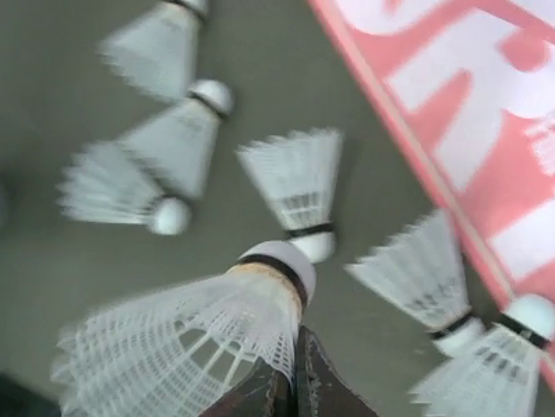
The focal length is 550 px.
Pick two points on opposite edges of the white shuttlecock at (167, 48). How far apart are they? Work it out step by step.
True span ≈ 7.7 cm
Edges: (127, 82), (206, 17)
Apparent span = sqrt((206 - 127)^2 + (82 - 17)^2) = 102 px
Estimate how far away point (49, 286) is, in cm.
43.8
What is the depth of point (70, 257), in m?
0.432
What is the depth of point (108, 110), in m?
0.430
